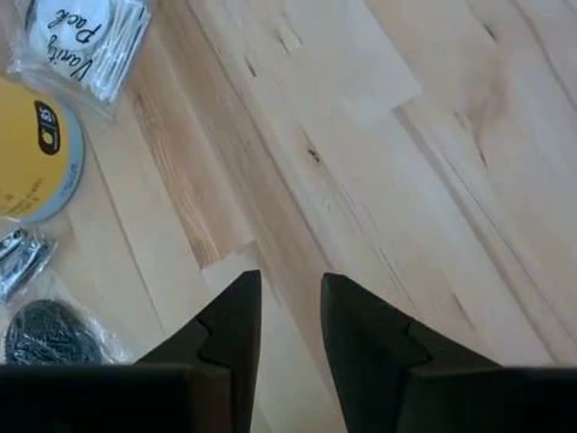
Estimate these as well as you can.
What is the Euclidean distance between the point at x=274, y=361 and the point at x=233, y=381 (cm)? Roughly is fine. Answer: 19 cm.
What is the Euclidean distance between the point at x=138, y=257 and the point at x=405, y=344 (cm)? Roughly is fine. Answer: 24 cm.
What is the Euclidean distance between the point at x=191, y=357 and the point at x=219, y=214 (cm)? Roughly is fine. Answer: 20 cm.
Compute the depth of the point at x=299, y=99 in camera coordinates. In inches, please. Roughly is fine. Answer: 10 in.
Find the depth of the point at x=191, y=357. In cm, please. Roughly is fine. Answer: 6 cm.
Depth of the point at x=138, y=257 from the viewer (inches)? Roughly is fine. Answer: 11 in.
